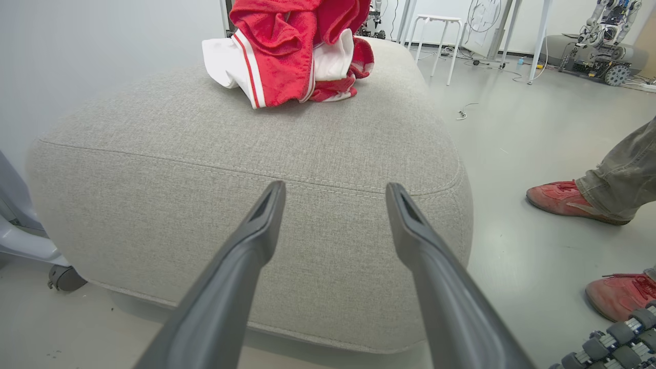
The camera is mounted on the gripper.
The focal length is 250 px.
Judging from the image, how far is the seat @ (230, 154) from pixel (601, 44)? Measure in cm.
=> 323.7
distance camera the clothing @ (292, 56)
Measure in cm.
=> 27.0
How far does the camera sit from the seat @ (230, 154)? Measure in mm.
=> 240
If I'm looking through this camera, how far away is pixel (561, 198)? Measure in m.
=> 0.678
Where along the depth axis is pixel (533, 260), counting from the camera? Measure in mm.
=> 563
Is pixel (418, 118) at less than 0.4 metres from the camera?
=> Yes.
